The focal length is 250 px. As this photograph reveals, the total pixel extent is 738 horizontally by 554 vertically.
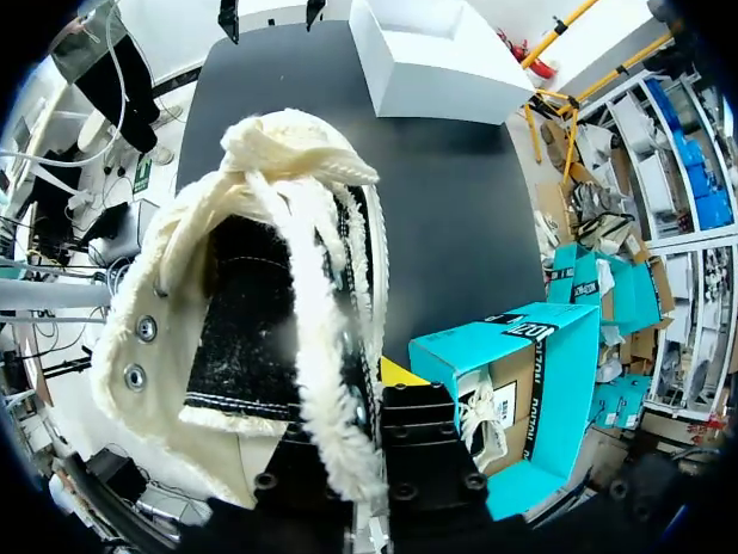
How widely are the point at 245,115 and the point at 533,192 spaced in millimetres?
1572

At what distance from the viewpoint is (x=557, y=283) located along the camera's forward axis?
42.46 inches

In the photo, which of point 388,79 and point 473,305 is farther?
point 473,305

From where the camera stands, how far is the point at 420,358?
13.01 inches

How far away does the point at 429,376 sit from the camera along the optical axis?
30.5 cm

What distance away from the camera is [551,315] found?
301 millimetres

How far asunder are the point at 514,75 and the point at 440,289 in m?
0.43

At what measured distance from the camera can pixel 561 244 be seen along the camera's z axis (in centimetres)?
125.2

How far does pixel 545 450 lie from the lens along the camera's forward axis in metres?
0.34

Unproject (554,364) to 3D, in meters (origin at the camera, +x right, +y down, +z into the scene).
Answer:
(0.350, 0.169, 0.360)

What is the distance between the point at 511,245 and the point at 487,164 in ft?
0.55

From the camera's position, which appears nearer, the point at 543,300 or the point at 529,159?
the point at 543,300

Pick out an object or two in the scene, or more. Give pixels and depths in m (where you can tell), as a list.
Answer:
- shoebox (528,381): 0.411 m
- shoe (253,333)

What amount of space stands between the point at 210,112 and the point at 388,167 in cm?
37.4

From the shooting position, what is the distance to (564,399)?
1.070 ft

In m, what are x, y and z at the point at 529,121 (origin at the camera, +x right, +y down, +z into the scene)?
(1.004, -0.972, 1.111)

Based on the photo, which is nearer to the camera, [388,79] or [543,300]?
[388,79]

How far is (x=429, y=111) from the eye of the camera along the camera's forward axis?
38.2 centimetres
